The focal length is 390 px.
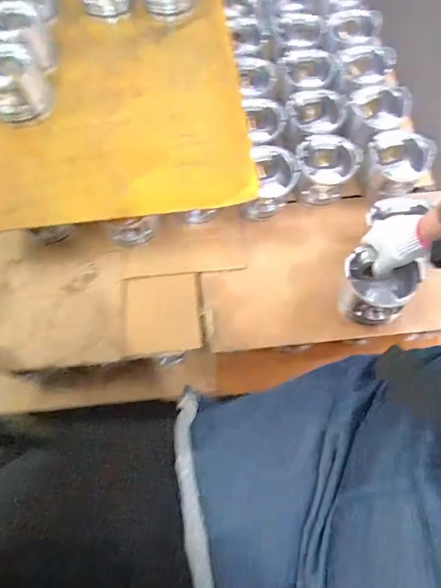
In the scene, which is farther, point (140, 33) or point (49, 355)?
point (140, 33)

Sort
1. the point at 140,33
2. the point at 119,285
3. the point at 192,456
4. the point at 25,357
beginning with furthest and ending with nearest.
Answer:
the point at 140,33 → the point at 119,285 → the point at 25,357 → the point at 192,456

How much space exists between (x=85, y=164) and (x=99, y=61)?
231 millimetres

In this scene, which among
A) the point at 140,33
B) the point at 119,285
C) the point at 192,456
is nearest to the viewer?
the point at 192,456

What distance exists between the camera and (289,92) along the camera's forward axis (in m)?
0.778

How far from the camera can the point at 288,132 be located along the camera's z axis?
0.741 meters

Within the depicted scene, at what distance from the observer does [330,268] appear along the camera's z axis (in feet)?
2.417

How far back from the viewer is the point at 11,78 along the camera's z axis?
2.163 ft

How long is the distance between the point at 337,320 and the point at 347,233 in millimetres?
177

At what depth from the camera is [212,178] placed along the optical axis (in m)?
0.668

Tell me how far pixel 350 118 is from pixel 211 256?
395 mm

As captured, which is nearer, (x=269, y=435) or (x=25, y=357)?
(x=269, y=435)

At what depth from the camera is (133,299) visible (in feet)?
2.316

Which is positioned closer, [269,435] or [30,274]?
[269,435]

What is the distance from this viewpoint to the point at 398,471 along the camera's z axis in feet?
0.826

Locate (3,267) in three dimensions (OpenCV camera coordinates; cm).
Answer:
(-39.6, -4.8, 70.4)

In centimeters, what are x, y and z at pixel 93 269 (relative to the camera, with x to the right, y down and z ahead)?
(-23.6, -4.6, 71.7)

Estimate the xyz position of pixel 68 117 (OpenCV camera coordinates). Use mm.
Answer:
(-279, -325, 711)

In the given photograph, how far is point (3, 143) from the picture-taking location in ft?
2.296

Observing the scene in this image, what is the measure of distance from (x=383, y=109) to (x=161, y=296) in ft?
1.929

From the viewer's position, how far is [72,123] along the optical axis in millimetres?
710

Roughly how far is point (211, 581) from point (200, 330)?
0.418 metres

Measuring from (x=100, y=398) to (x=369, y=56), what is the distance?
0.898m
